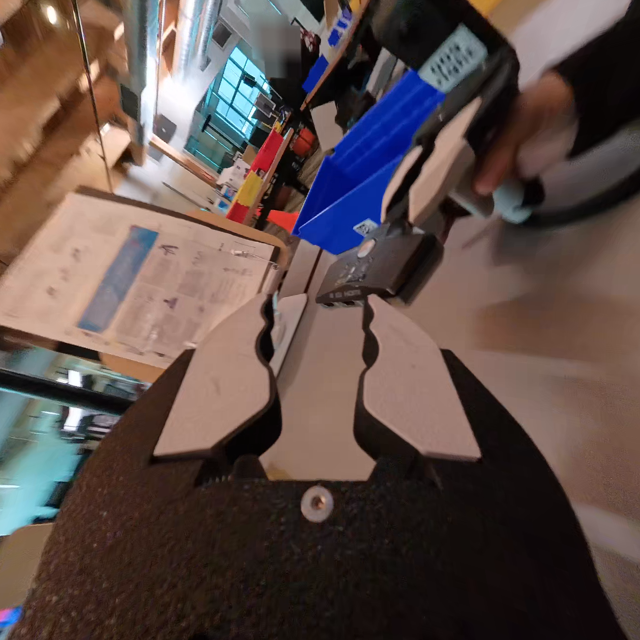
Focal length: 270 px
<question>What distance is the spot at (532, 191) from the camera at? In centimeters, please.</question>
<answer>22.9 centimeters.</answer>
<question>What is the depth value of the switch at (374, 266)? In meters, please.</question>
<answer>0.160 meters.</answer>
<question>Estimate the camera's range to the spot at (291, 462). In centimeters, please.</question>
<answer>39.1 centimeters.</answer>
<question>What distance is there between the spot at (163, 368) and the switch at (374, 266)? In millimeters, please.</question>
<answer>428 millimeters.</answer>
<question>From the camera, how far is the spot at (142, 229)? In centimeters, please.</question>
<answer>51.8 centimeters.</answer>
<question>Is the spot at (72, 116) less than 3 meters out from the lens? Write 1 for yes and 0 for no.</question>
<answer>0</answer>
